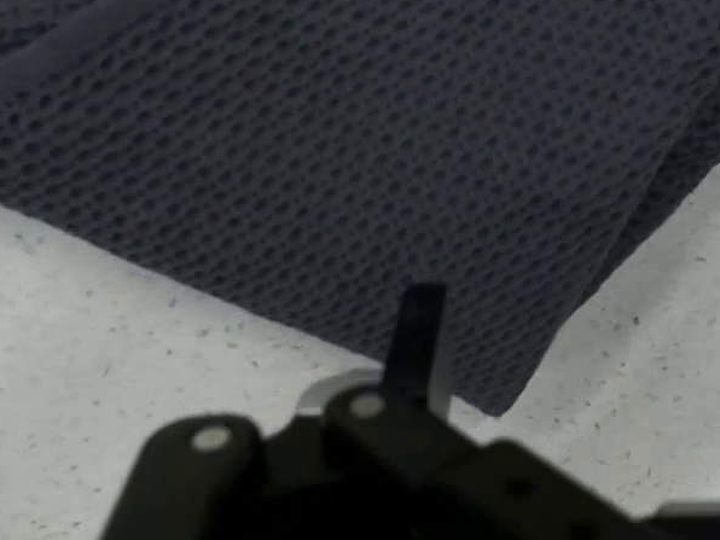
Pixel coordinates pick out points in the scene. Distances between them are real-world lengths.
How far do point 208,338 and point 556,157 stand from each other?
130mm

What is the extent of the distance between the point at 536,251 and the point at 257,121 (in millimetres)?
81

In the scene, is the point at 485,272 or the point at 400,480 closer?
the point at 400,480

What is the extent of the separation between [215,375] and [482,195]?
116mm

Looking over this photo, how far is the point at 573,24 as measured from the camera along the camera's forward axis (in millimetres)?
219

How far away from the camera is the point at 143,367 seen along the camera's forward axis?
30.1 cm

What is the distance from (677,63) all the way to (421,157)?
72mm

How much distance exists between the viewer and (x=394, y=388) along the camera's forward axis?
0.120 meters

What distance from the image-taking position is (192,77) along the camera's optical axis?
227 millimetres

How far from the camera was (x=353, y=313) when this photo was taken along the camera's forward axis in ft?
0.832

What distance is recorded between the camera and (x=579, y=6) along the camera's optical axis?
0.217 meters

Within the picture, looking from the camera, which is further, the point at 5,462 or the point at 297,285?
the point at 5,462

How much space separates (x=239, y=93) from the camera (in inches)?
9.12

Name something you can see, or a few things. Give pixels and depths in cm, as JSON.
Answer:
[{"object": "towel", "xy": [344, 91], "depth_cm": 23.4}]

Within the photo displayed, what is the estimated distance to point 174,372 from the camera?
30.2 centimetres

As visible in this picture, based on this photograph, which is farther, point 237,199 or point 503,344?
point 503,344

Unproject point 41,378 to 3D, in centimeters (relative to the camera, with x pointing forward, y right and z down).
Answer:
(30.4, -9.8, 3.4)

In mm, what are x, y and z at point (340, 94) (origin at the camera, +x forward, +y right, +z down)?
(234, -5, -46)
